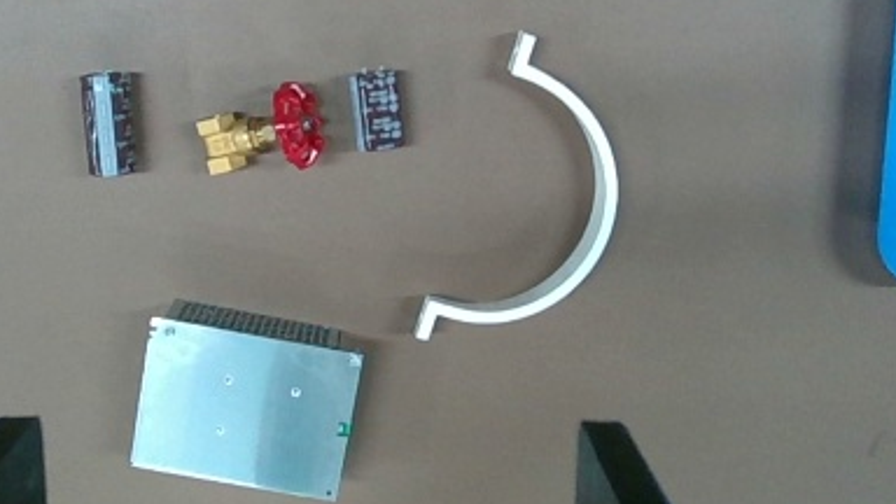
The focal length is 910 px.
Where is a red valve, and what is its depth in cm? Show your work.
Location: (295, 101)
Edge pixels: (294, 82), (303, 170)
Apparent size = √((303 − 294)² + (170 − 82)²) = 88 px
Real size ≈ 5.2 cm
Depth = focal length × real size ÷ apparent size = 910 × 5.2 ÷ 88 = 53.8 cm
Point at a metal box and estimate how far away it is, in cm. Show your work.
Location: (248, 393)
Edge pixels: (143, 381), (352, 417)
Apparent size = √((352 − 143)² + (417 − 381)²) = 212 px
Real size ≈ 12.9 cm
Depth = focal length × real size ÷ apparent size = 910 × 12.9 ÷ 212 = 55.4 cm
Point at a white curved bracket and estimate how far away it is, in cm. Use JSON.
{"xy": [537, 299], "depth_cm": 55.3}
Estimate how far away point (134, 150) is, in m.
0.565
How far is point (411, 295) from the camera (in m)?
0.578
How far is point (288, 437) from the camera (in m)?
0.549
